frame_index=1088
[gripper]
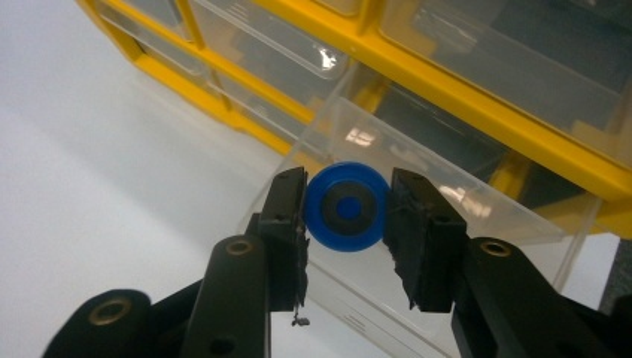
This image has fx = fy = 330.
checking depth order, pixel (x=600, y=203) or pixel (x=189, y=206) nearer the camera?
Pixel (x=600, y=203).

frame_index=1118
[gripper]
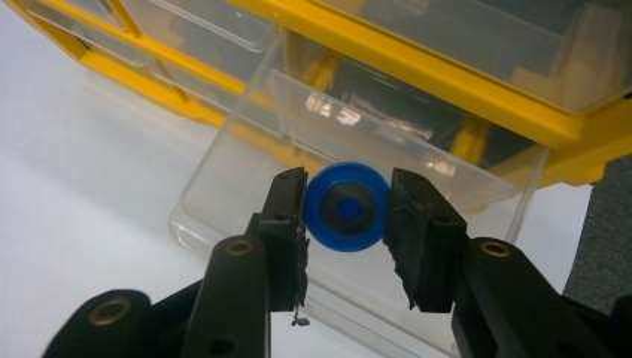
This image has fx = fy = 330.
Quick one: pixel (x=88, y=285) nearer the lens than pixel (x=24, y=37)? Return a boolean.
True

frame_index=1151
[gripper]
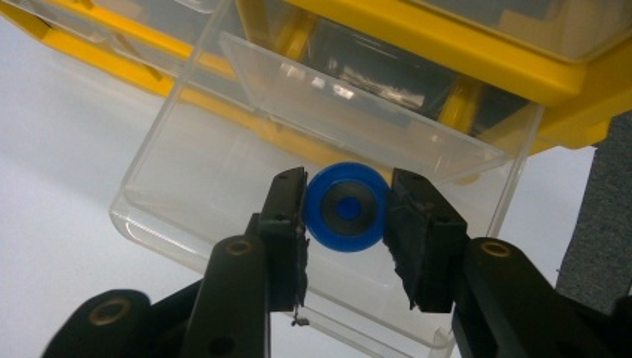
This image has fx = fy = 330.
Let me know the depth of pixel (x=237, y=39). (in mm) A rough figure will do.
120 mm.

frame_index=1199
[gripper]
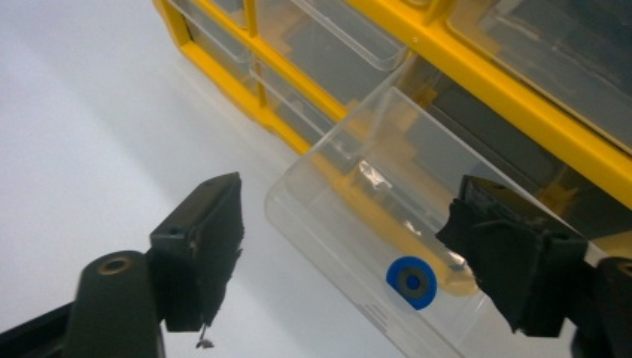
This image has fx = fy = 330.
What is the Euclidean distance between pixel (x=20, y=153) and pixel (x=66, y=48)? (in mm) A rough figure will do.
136 mm.

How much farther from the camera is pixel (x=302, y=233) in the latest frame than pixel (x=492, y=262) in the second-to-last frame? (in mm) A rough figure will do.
52 mm.

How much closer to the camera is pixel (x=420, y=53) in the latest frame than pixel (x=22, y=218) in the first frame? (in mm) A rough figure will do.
183 mm.

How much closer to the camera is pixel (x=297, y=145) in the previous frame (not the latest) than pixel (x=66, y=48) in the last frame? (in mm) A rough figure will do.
82 mm.

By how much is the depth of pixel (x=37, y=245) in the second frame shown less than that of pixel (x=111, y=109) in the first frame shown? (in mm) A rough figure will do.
50 mm.

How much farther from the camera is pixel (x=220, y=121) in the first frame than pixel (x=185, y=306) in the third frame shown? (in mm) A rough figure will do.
280 mm.

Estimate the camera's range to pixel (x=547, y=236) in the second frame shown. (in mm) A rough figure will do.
321 mm.

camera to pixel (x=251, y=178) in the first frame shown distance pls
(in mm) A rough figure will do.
341 mm.

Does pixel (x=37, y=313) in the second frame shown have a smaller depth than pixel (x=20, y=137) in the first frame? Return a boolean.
True

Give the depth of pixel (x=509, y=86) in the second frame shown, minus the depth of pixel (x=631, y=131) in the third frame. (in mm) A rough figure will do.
-981 mm.

